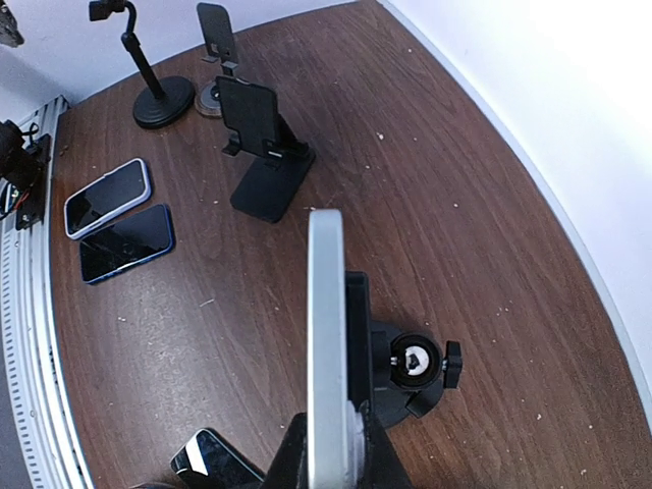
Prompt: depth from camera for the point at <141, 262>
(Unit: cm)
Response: around 39.6 cm

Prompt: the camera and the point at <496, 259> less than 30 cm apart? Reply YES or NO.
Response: NO

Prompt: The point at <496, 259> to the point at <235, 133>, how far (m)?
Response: around 0.339 m

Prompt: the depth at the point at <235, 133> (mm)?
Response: around 361 mm

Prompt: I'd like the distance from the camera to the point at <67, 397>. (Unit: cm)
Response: around 33.0 cm

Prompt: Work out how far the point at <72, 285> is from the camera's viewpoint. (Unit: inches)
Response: around 15.3 in

